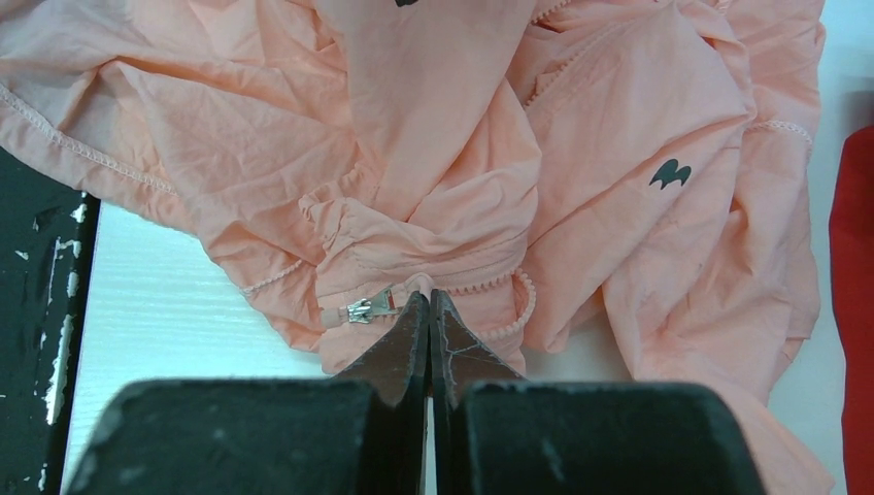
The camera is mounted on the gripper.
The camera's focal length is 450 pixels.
### Would the tool's pointing direction hit within 2 centimetres of the silver zipper slider located at x=377, y=306?
no

### Going 4 centimetres along the direction the fingers point: short of the fabric located at x=517, y=149 still?
yes

### The fabric located at x=517, y=149, relative to the gripper: left side or right side?
right

